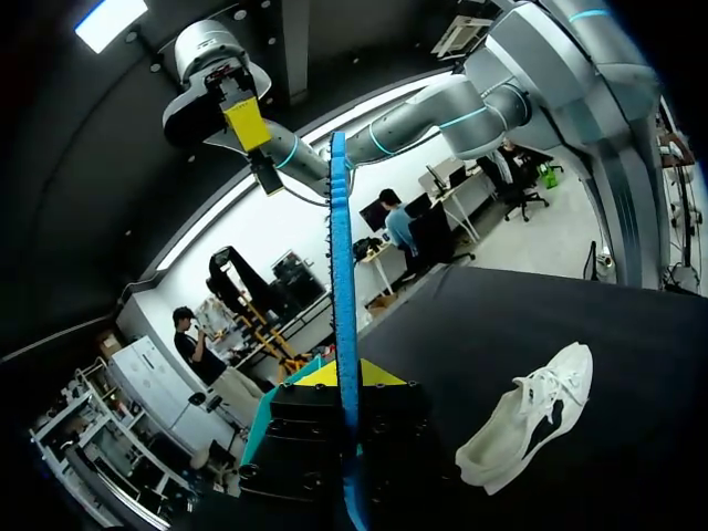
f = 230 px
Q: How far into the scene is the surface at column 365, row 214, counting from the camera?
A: 317 cm
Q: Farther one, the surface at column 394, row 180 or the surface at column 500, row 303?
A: the surface at column 394, row 180
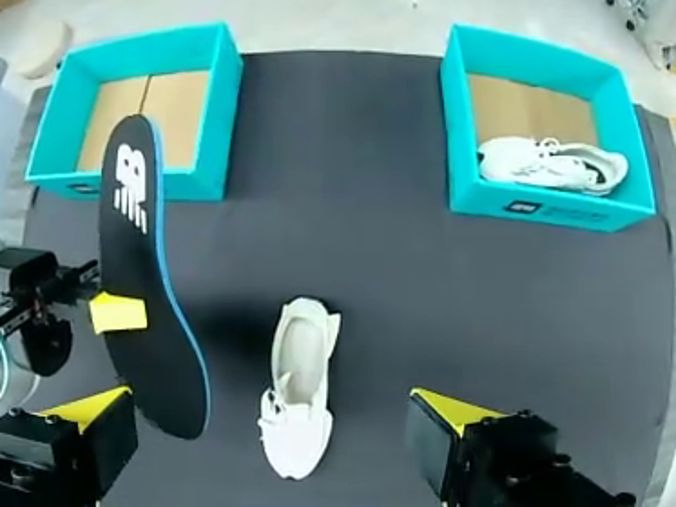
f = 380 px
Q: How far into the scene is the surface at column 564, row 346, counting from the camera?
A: 59 cm
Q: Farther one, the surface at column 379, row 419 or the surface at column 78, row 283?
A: the surface at column 379, row 419
